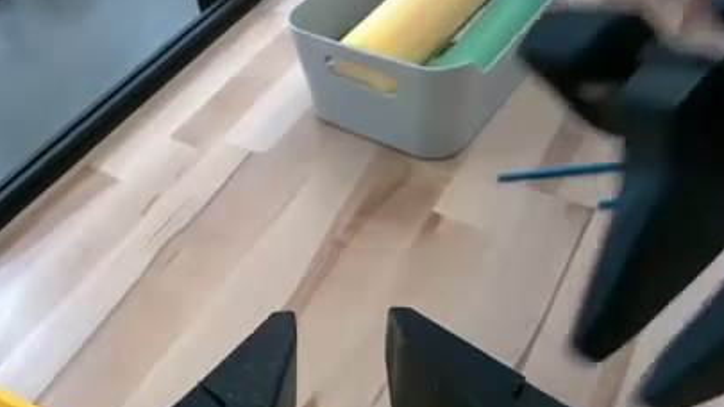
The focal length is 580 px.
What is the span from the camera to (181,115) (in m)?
0.474

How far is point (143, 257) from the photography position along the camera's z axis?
0.372m

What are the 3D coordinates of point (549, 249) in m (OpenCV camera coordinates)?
(0.109, 0.027, 0.357)

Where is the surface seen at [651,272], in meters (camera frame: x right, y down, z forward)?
(0.081, 0.020, 0.173)

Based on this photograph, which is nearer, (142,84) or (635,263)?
(635,263)

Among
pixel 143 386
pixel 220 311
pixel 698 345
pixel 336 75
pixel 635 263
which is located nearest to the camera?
pixel 698 345

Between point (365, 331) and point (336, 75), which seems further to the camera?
point (336, 75)

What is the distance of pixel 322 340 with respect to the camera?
0.323 meters

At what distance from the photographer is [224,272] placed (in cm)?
36.0

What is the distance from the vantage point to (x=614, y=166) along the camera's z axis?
0.395m

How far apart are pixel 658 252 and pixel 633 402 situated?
151 mm

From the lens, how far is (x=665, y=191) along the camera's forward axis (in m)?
0.169

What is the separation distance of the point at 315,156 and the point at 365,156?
37 mm

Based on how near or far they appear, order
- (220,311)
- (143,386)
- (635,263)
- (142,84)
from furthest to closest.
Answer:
(142,84) → (220,311) → (143,386) → (635,263)

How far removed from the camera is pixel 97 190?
0.421 meters

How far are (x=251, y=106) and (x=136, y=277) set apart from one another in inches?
7.04

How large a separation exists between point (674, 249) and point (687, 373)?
0.041 m

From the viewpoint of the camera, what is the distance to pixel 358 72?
384 millimetres

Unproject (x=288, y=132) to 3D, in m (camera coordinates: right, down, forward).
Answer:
(-0.058, -0.054, 0.446)

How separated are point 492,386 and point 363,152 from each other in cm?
35.6

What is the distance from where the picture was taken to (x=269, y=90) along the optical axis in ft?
1.595

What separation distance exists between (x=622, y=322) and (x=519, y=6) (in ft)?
1.053
